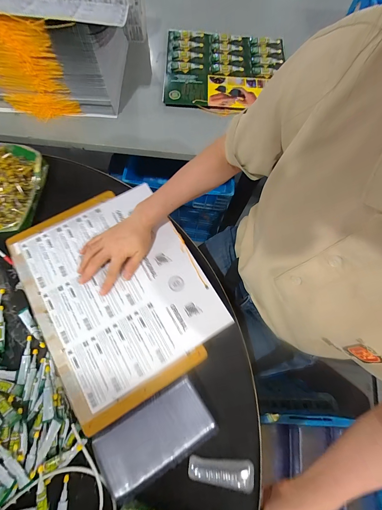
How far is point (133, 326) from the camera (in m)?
0.46
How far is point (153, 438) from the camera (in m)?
0.39
